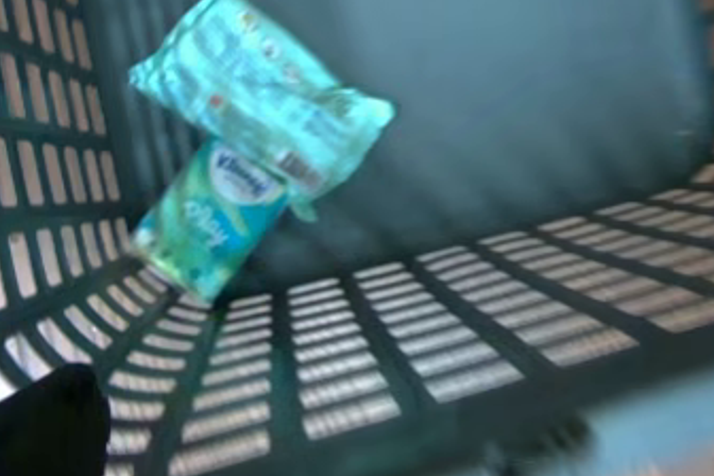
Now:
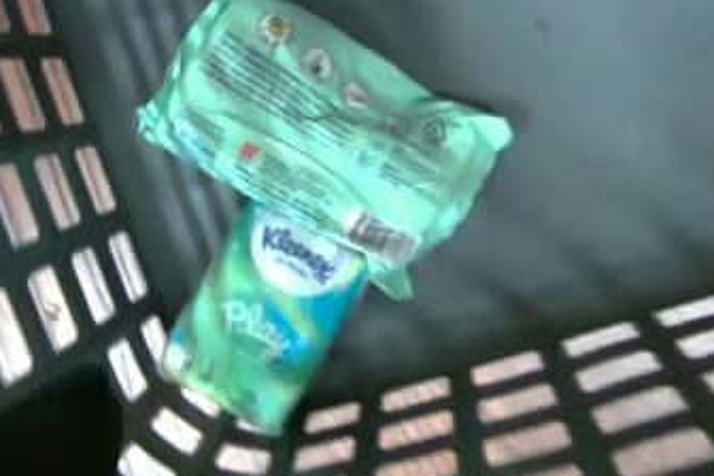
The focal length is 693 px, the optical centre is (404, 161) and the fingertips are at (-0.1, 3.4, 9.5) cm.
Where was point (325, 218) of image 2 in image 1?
[263, 152]
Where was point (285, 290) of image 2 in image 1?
[229, 199]
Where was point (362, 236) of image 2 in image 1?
[287, 168]
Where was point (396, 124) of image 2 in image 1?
[317, 96]
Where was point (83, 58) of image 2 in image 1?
[94, 29]
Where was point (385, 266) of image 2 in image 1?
[301, 193]
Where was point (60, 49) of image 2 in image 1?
[82, 18]
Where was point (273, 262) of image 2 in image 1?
[222, 178]
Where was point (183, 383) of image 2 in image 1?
[147, 258]
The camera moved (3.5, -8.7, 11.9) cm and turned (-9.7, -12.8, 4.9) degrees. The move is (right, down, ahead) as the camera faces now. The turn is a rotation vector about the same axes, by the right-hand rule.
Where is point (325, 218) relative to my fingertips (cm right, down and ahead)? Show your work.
Match in image 1: (263, 152)
Lens distortion: small
With the camera's turn undone = (263, 152) rotated by (9.7, 12.8, -4.9) degrees = (414, 40)
Parallax in y = 40 - 218 = -178 px
Pixels from centre = 40 - 161 = -121 px
Depth = (focal length * move down - pixels from centre * move ahead) / parallax = (693 * (-8.7) - (-121) * 11.9) / (-178) = (-6029.1 - (-1439.9)) / (-178) = -4589.2 / (-178) = 25.8 cm
Right of the camera = (x - centre x) * depth / focal length = (325 - 404) * 25.8 / 693 = -2.9 cm
Down from the camera = (y - centre y) * depth / focal length = (218 - 161) * 25.8 / 693 = 2.1 cm
Offset = (right, down, depth) - fingertips = (-2.9, 2.1, 25.8) - (-0.1, 3.4, 9.5) = (-2.8, -1.3, 16.3) cm
Between the fingers? no
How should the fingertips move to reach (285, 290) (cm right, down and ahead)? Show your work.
Match in image 1: (229, 199)
Lens distortion: small
With the camera's turn undone = (229, 199) rotated by (9.7, 12.8, -4.9) degrees = (386, 89)
Parallax in y = 89 - 290 = -201 px
Pixels from centre = 89 - 161 = -72 px
Depth = (focal length * move down - pixels from centre * move ahead) / parallax = (693 * (-8.7) - (-72) * 11.9) / (-201) = (-6029.1 - (-856.8)) / (-201) = -5172.3 / (-201) = 25.7 cm
Right of the camera = (x - centre x) * depth / focal length = (285 - 404) * 25.7 / 693 = -4.4 cm
Down from the camera = (y - centre y) * depth / focal length = (290 - 161) * 25.7 / 693 = 4.8 cm
Offset = (right, down, depth) - fingertips = (-4.4, 4.8, 25.7) - (-0.1, 3.4, 9.5) = (-4.3, 1.4, 16.2) cm
Between the fingers? no
